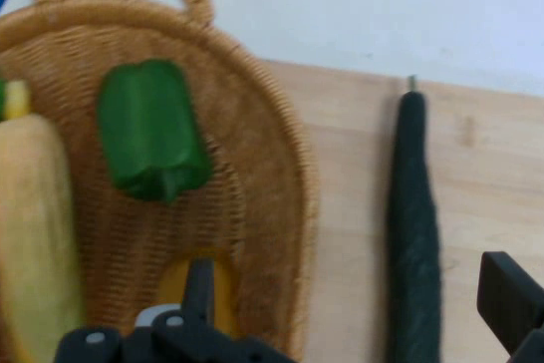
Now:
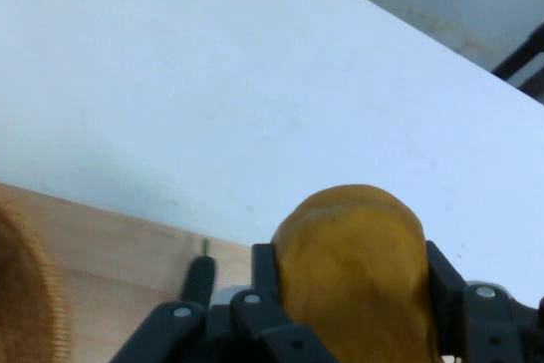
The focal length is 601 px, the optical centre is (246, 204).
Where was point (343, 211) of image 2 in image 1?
out of view
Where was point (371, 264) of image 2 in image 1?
out of view
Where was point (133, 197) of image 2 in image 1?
[331, 52]
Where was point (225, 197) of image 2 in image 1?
[422, 39]
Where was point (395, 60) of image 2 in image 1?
out of view
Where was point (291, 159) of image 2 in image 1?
out of view
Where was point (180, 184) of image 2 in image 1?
[375, 33]
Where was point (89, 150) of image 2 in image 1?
[284, 12]
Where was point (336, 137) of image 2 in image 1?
out of view
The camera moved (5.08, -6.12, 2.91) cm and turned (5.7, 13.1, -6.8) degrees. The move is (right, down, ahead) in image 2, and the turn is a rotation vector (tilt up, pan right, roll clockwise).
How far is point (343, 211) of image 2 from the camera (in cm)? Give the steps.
Same point in image 1: out of view, so can't triangulate
Depth by eye ≈ 17.4 cm
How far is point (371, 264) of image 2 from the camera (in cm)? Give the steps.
Same point in image 1: out of view, so can't triangulate
Depth by eye ≈ 16.7 cm
